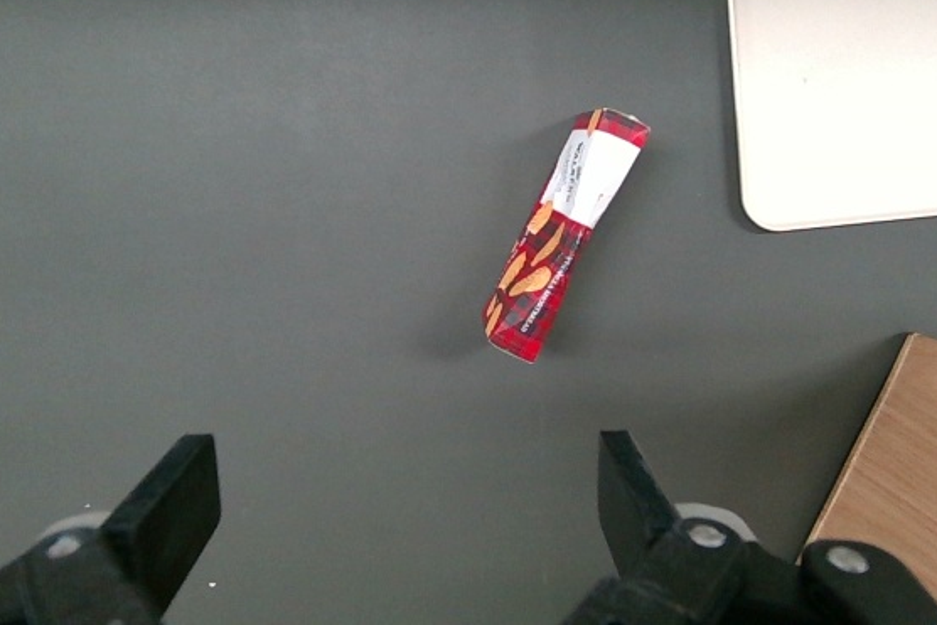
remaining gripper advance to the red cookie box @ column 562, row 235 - 14 inches
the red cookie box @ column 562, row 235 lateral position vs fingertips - 4 inches right
